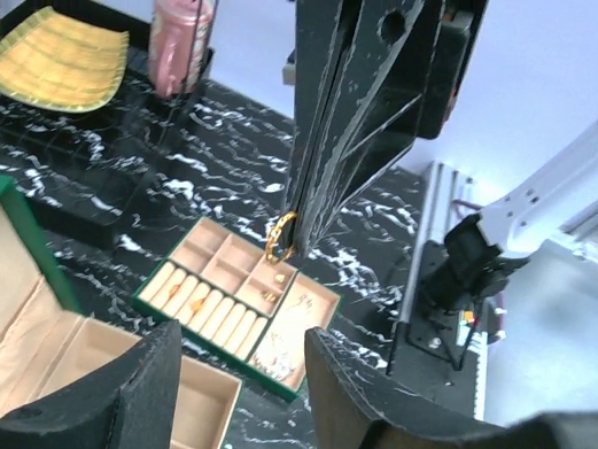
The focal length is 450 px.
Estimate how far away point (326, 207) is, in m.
0.171
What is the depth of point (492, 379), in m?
0.596
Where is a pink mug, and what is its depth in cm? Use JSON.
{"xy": [175, 20], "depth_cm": 60.7}
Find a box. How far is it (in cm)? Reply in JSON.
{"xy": [246, 307], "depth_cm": 53.6}
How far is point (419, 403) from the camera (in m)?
0.084
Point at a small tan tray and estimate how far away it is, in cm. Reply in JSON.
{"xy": [57, 62], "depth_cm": 65.6}
